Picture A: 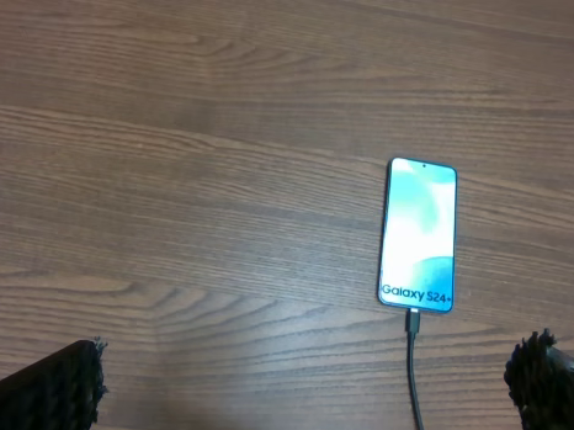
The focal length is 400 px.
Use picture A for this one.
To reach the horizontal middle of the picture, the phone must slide left.
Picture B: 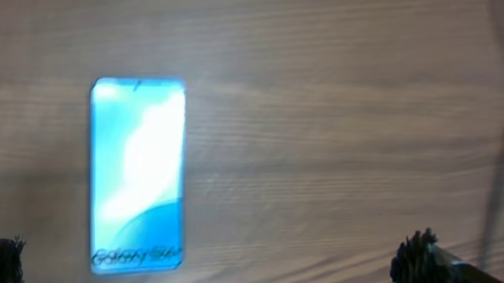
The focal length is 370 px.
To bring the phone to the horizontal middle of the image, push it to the right.
